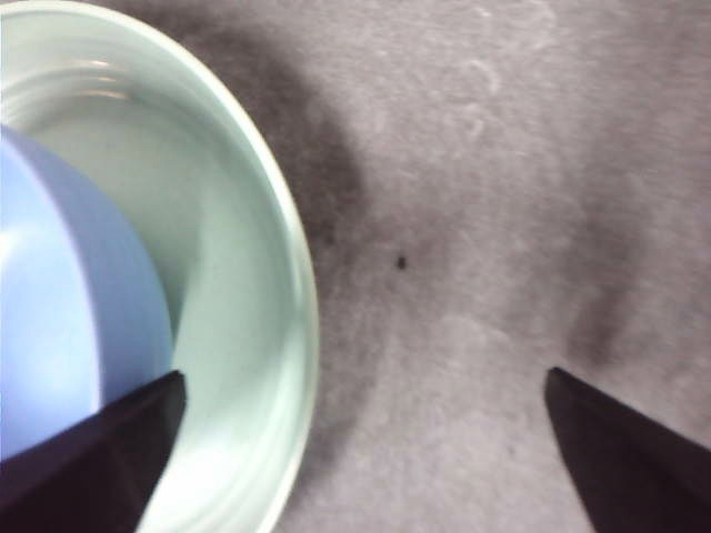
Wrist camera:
If the gripper were to line up with the blue bowl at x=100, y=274, would it shift left or right? -> Aligning the TCP with the blue bowl requires a shift to the left.
If the gripper were to line up with the plate at x=100, y=88, would it shift left or right? -> Aligning the TCP with the plate at x=100, y=88 requires a shift to the left.
In the wrist cam, what up/down offset separates the end effector's pointing axis from the plate at x=100, y=88? Roughly is fine. -> The up/down offset of the plate at x=100, y=88 from the tool axis, in the end effector's frame, is 66mm up.
How far does the TCP still need to travel forward to reach the level of the plate at x=100, y=88? Roughly is fine. -> Along the gripper's pointing direction, the plate at x=100, y=88 lies ahead of the fingertips by 84mm.
